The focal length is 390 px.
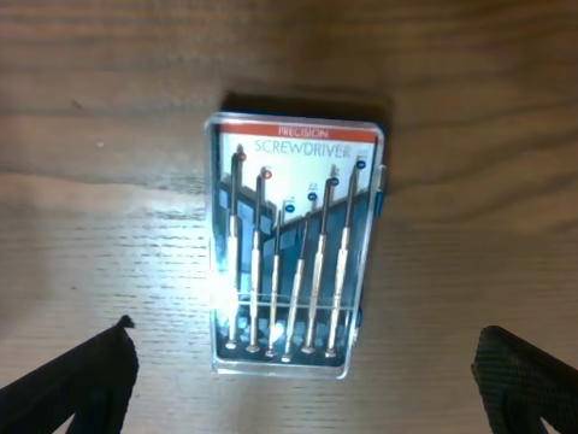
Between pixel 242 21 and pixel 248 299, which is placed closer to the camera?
pixel 242 21

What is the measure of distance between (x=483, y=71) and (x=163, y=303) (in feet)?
0.610

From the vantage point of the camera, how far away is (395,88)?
0.516 ft

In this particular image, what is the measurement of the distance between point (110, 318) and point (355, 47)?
18.4 centimetres

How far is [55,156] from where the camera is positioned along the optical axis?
17.7 centimetres

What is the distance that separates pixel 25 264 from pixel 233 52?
0.151 m

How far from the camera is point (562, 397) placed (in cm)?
6.2

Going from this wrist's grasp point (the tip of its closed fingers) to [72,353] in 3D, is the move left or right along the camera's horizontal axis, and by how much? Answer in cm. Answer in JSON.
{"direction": "left", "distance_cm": 4.6}

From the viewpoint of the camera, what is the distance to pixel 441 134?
0.164 m

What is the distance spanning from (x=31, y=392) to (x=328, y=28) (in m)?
0.144

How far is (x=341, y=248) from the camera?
0.181 metres

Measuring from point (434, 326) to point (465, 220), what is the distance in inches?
2.48

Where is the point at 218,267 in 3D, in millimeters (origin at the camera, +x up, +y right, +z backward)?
(-24, -33, -188)

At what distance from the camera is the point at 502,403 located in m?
0.080

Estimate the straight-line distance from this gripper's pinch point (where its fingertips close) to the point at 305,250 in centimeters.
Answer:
8.9

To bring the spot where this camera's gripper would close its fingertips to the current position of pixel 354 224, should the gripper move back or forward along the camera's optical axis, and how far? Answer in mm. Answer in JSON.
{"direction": "forward", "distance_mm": 81}

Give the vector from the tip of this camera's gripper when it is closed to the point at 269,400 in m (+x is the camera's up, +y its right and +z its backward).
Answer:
(-0.076, -0.015, -0.140)

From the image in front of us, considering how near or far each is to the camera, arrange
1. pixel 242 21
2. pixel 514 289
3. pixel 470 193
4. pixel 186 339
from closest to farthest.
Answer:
1. pixel 242 21
2. pixel 470 193
3. pixel 514 289
4. pixel 186 339

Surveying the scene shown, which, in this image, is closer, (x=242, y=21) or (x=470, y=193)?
(x=242, y=21)

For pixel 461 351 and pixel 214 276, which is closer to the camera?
pixel 214 276

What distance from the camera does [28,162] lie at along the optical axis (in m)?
0.179

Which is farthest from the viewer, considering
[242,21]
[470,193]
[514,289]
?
[514,289]

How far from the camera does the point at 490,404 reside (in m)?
0.085

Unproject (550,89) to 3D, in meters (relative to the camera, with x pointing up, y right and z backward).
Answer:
(0.052, 0.107, -0.154)

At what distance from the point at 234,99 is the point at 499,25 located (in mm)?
108

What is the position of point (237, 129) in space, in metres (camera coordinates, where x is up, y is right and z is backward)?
(0.036, -0.021, -0.163)

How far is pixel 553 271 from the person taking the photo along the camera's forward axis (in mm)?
189
